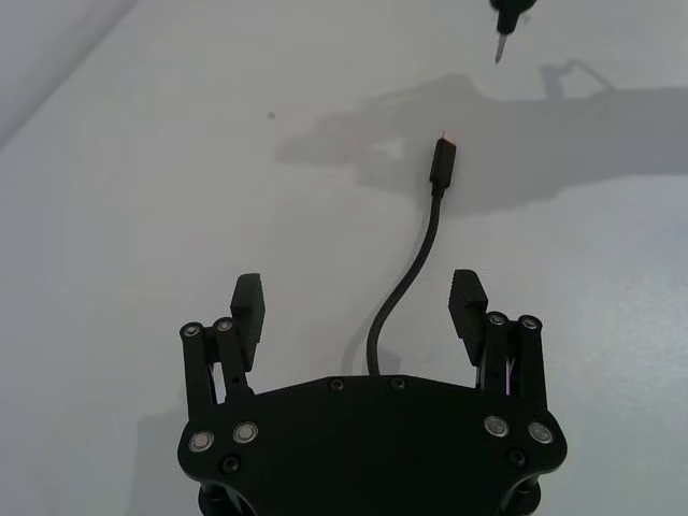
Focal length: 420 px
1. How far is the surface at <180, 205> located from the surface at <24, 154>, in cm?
15.5cm
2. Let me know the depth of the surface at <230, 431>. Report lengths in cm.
10.4cm
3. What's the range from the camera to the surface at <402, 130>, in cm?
28.7cm
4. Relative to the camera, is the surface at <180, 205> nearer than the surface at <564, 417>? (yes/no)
no
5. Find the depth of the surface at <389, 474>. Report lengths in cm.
9.5cm
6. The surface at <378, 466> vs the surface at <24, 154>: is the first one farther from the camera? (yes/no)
no
